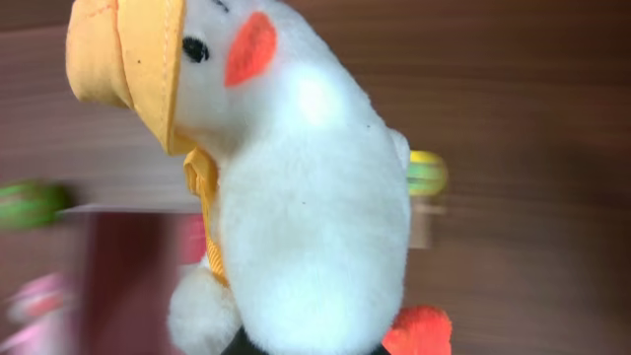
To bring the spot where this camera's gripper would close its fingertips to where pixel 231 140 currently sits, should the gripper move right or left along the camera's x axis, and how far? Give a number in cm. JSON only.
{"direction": "left", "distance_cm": 2.0}

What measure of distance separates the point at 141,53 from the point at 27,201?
443 mm

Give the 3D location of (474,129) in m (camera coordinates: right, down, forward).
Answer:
(0.171, -0.049, 0.336)

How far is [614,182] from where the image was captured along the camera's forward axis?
0.307 metres

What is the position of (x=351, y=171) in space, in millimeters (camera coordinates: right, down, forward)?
(9, -1, 71)

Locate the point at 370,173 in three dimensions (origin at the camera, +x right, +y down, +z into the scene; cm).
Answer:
(1.3, -0.1, 7.3)

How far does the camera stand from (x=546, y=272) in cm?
31.2

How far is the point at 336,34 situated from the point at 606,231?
1.127 ft

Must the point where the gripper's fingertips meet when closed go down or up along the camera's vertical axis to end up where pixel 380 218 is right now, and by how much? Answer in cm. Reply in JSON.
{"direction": "up", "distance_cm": 2.6}

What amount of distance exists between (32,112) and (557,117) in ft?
2.187

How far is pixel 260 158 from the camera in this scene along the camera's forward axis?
73 millimetres

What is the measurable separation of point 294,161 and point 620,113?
39.4cm

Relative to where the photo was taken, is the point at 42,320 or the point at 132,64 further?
the point at 42,320

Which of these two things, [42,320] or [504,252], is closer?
[504,252]

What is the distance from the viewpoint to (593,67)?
0.319 meters

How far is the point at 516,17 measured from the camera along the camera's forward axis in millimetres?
337

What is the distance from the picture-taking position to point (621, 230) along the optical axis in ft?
0.992

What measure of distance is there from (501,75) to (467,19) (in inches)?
2.85

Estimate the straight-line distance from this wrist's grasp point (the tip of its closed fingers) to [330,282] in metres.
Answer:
0.036

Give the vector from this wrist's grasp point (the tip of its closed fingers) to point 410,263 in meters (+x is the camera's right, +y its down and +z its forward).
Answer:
(0.104, 0.058, 0.243)

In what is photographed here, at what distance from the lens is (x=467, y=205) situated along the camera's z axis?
0.331m

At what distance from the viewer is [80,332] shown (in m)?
0.315

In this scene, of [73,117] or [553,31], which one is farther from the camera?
[73,117]

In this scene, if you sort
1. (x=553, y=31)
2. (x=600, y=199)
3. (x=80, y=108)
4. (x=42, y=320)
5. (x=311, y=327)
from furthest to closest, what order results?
(x=80, y=108) → (x=42, y=320) → (x=553, y=31) → (x=600, y=199) → (x=311, y=327)

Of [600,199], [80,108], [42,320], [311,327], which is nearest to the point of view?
[311,327]

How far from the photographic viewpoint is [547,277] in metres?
0.311

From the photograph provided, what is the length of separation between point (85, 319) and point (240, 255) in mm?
351
